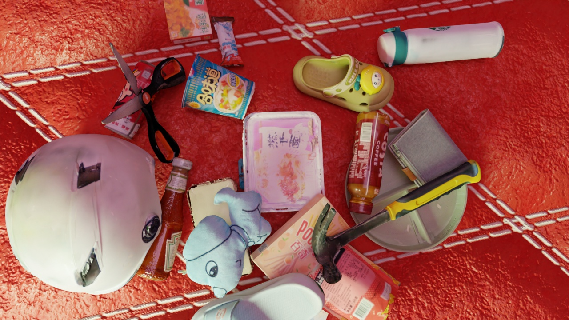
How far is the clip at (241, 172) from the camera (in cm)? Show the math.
Edges: (240, 158), (241, 189)
Physical size parallel to the image plane ≈ 5.6 cm
Apparent size = √((241 − 240)² + (189 − 158)²) = 31 px
Focal length ≈ 410 px
Depth = focal length × physical size / apparent size = 410 × 5.6 / 31 = 74.1 cm
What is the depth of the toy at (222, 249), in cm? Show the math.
Edges: (257, 192), (197, 283)
Physical size parallel to the image plane ≈ 17.0 cm
Apparent size = √((257 − 197)² + (283 − 192)²) = 109 px
Depth = focal length × physical size / apparent size = 410 × 17.0 / 109 = 63.9 cm
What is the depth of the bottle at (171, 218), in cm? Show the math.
Edges: (188, 160), (150, 279)
Physical size parallel to the image plane ≈ 21.4 cm
Apparent size = √((188 − 150)² + (279 − 160)²) = 125 px
Depth = focal length × physical size / apparent size = 410 × 21.4 / 125 = 70.2 cm
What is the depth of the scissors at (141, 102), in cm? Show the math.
Edges: (168, 57), (168, 162)
Physical size parallel to the image plane ≈ 17.2 cm
Apparent size = 162 − 57 = 105 px
Depth = focal length × physical size / apparent size = 410 × 17.2 / 105 = 67.2 cm
